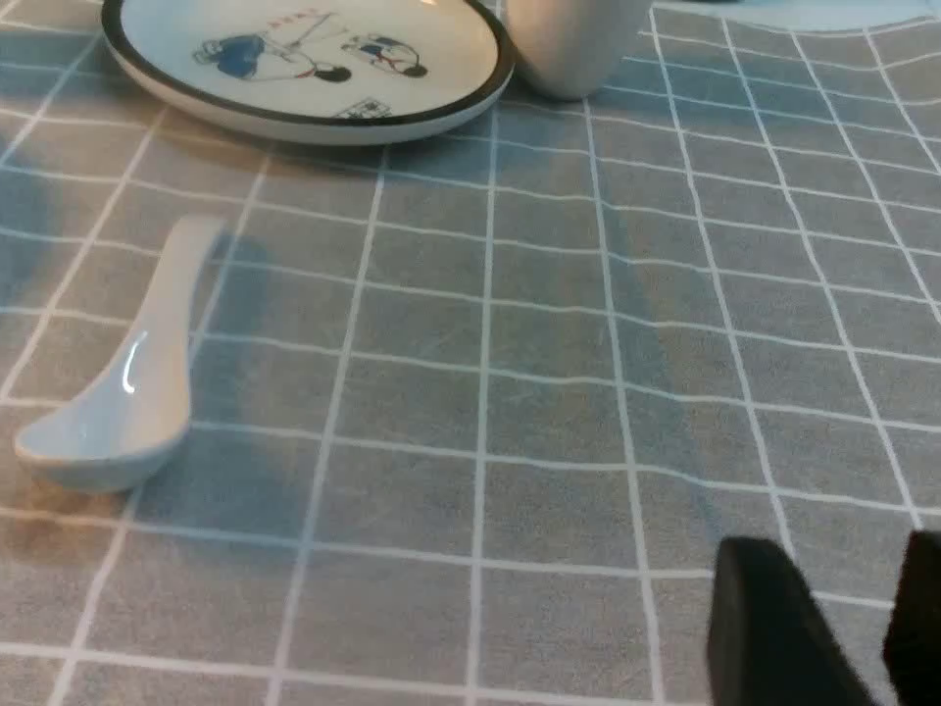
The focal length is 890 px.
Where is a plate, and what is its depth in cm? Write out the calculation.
Location: (321, 72)
Edge pixels: (127, 72), (512, 72)
Apparent span = 512 - 127 = 385 px
Actual span ≈ 17.5 cm
Distance from the camera = focal length * actual span / apparent span = 890 * 17.5 / 385 = 40.5 cm
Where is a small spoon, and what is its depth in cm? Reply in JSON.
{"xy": [98, 444], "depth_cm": 23.7}
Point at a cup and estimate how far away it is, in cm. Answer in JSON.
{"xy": [573, 35], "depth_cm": 43.7}
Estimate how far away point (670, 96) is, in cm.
50.2
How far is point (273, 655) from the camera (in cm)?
22.8
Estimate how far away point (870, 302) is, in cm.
39.1
